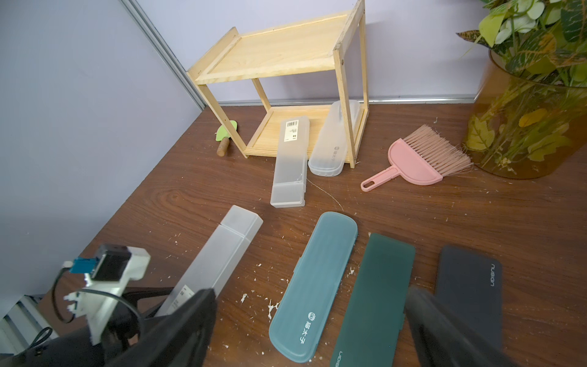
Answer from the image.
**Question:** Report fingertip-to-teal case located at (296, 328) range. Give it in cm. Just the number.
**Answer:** 25.7

